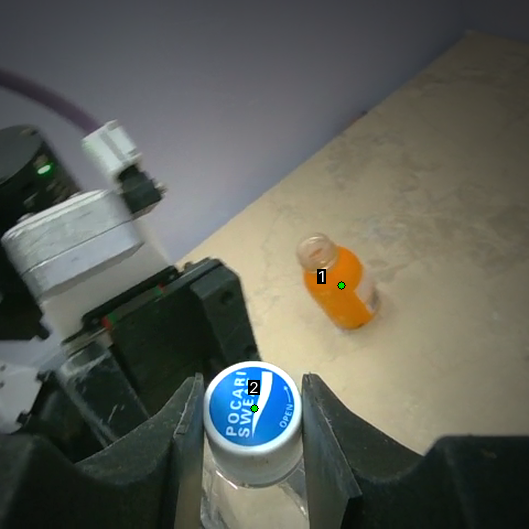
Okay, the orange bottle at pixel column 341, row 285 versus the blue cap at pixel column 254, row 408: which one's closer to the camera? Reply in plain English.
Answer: The blue cap is closest.
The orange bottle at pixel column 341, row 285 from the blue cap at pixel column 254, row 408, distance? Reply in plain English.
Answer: Around 37.5 cm.
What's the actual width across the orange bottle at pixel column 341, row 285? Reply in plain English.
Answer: Roughly 6.1 cm.
